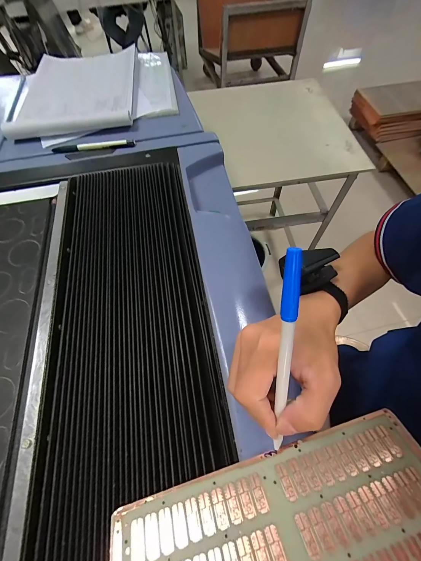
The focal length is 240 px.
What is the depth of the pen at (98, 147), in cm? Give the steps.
Edges: (51, 150), (135, 142)
True size across the line of sight ≈ 14.2 cm
Size in the image = √((135 - 51)² + (150 - 142)²) = 84 px
Distance = focal length · true size / size in the image = 240 · 14.2 / 84 = 40.6 cm
